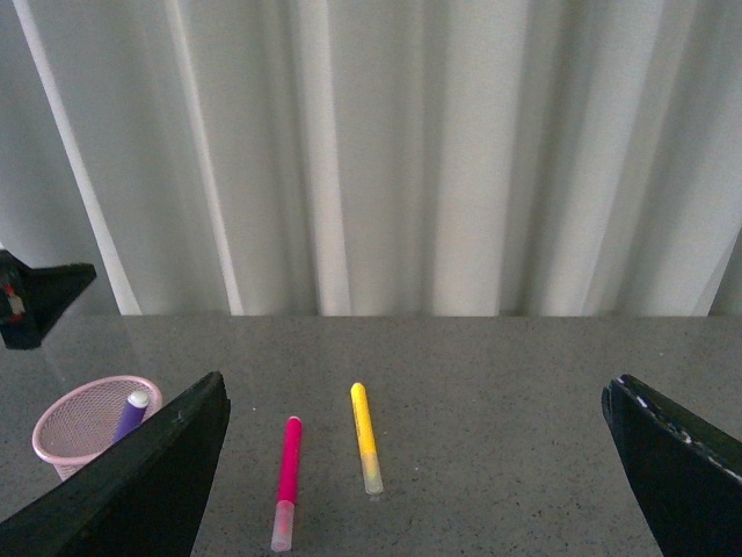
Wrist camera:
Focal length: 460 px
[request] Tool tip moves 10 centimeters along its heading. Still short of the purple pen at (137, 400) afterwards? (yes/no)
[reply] yes
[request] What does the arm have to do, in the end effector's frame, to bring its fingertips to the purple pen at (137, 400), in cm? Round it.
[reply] Move the gripper 20 centimeters left, 19 centimeters down and 19 centimeters forward.
